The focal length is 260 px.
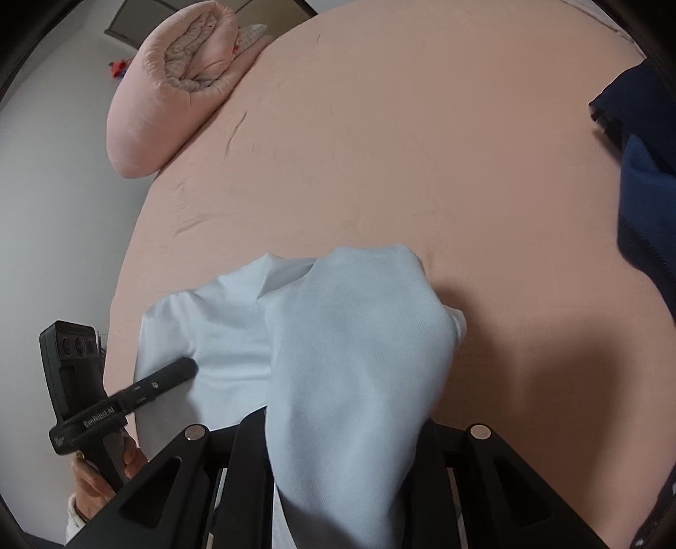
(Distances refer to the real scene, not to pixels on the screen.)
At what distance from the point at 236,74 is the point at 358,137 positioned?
2.607 feet

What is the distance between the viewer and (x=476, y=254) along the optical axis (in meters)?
0.129

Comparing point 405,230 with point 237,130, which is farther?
point 237,130

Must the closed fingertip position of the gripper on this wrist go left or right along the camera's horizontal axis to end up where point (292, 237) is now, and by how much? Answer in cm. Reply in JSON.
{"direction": "left", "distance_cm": 4.0}

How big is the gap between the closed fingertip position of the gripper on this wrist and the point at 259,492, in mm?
84

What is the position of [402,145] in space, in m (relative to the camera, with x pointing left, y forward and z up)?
(-0.048, 0.178, 0.108)

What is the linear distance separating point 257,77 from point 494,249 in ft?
2.379

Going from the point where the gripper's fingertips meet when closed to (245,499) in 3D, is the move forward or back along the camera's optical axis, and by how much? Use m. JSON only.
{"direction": "back", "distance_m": 0.083}

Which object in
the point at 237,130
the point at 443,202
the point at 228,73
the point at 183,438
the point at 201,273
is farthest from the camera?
the point at 228,73

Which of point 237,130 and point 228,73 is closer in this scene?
point 237,130

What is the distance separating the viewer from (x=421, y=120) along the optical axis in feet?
0.574

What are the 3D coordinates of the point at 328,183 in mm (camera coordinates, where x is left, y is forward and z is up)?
(9, 209, 86)

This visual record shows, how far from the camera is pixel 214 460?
0.218 ft

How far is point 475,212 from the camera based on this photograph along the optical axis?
13.5 cm

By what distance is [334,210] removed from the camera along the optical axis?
195 millimetres

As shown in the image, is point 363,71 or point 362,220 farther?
point 363,71

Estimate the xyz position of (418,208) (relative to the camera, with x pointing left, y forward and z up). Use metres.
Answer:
(-0.050, 0.156, 0.049)

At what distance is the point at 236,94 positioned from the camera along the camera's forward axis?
0.556 metres

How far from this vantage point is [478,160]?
0.141m

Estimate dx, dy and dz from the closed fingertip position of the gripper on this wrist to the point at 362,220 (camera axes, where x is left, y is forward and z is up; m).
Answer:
(-0.014, 0.049, 0.082)

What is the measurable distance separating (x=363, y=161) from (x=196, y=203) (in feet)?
1.065

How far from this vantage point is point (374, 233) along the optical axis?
0.170m

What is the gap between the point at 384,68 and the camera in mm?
226

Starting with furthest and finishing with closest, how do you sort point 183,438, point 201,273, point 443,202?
1. point 201,273
2. point 443,202
3. point 183,438

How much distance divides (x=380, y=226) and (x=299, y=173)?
11.7 centimetres

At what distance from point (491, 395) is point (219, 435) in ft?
0.398

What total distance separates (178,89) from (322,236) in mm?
742
